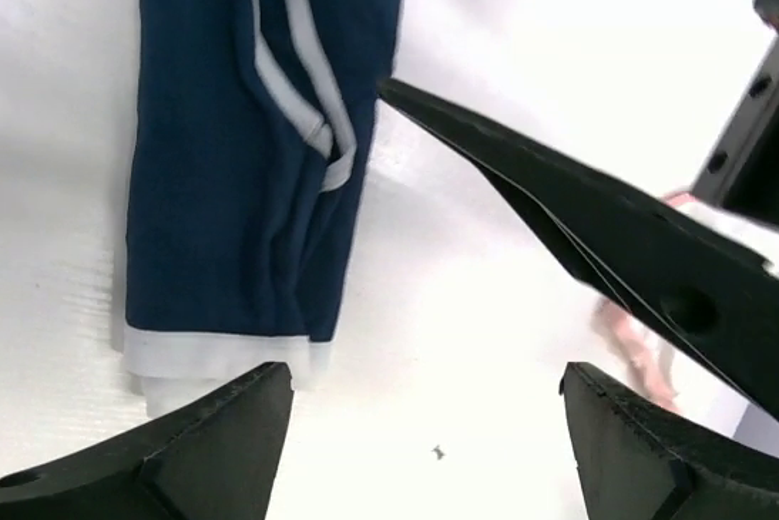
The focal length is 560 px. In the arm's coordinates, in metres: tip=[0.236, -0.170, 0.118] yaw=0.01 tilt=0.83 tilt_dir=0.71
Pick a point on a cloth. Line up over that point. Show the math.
Cloth: pixel (265, 56)
Spot straight below the gripper: (286, 288)
Gap right in the picture: about 0.006 m, after correcting for the viewing angle (in raw pixels, the point is left of the landing spot)
Gap up in the picture: about 0.081 m
Picture right, in the arm's axes = (cos(yaw), sin(yaw)) = (cos(0.01), sin(0.01)) = (1.000, 0.010)
Picture up, in the arm's axes = (-sin(yaw), cos(yaw)) = (-0.010, 1.000)
Move = gap right * picture right + gap up * picture up = 0.006 * (1.000, 0.010) + 0.081 * (-0.010, 1.000) = (0.005, 0.081) m
Target = tip + move = (0.236, -0.170) + (0.005, 0.081) = (0.241, -0.089) m
Length of the move = sqrt(0.005^2 + 0.081^2) = 0.081 m
Already lined up (within 0.02 m)? 0.081 >= 0.02, so no
